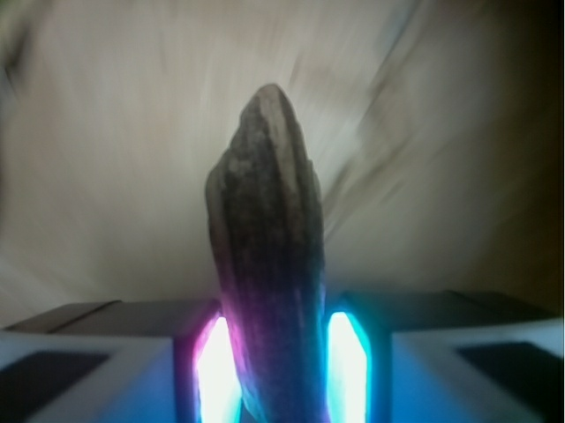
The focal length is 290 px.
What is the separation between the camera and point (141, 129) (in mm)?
89

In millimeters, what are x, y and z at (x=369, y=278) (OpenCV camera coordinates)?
(34, 21, 98)

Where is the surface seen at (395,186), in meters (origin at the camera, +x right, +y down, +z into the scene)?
(0.041, -0.009, 0.092)

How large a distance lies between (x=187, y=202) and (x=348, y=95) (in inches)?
2.39

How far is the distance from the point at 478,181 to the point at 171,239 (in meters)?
0.10

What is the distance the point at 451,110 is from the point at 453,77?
0.01 metres

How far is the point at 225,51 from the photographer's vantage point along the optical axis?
0.282ft

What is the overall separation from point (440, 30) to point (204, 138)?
0.265 feet

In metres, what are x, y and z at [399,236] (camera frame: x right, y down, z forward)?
(0.043, 0.007, 0.095)

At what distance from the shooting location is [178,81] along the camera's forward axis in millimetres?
87

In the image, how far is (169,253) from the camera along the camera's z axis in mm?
96

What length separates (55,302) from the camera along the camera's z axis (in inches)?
3.74

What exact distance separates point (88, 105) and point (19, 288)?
0.07 metres

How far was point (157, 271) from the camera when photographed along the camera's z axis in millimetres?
97

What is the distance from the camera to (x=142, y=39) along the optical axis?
0.08 metres

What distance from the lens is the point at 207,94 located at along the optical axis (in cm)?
8.8

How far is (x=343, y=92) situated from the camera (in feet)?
0.29

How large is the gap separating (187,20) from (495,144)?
104 mm
